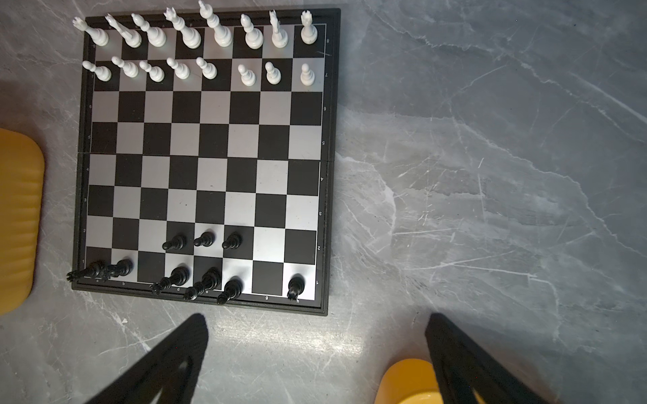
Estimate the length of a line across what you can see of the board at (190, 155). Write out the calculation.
True size: about 31.4 cm
Endpoints: (78, 151), (333, 162)
Apparent size = sqrt((333 - 78)^2 + (162 - 151)^2) = 255 px
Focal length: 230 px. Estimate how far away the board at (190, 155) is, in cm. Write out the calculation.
Distance = focal length * true size / apparent size = 230 * 31.4 / 255 = 28.3 cm
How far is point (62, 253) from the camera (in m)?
0.307
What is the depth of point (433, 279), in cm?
25.6
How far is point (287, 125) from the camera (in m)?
0.254
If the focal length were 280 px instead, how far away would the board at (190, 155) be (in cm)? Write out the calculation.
Distance = focal length * true size / apparent size = 280 * 31.4 / 255 = 34.5 cm
